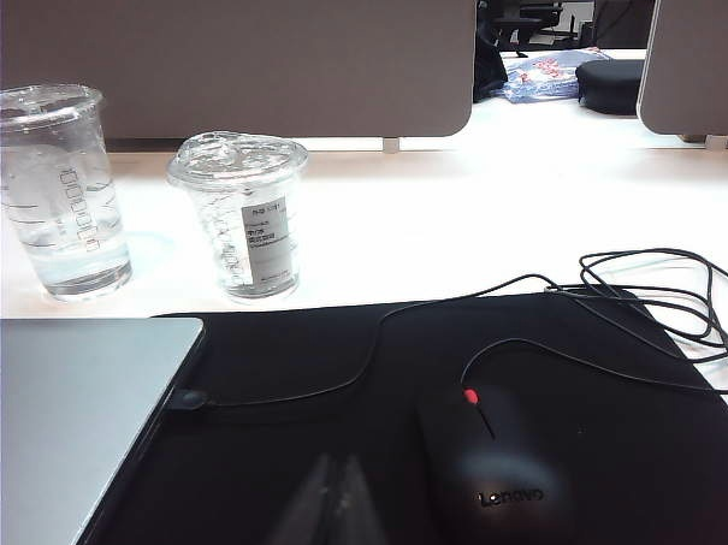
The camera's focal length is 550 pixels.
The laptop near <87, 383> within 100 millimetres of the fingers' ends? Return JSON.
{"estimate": false}
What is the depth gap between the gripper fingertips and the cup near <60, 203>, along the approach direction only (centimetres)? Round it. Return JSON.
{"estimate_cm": 28}
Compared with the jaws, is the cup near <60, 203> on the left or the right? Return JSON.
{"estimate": "left"}
